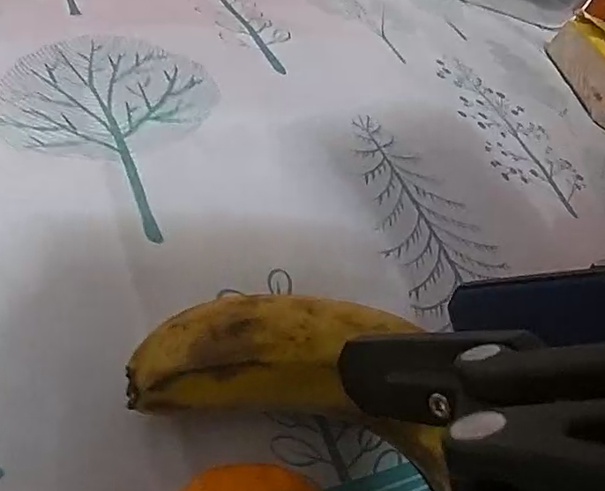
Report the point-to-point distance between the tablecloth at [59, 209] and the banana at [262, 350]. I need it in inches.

Around 3.5 in.

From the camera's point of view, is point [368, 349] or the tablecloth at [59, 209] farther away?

The tablecloth at [59, 209] sits farther back.

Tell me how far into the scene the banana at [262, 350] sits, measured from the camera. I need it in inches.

Roughly 4.9 in.

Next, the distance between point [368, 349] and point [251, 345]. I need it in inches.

Estimated: 1.1 in.

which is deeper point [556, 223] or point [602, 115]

It's point [602, 115].

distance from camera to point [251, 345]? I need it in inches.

Maybe 4.9 in.

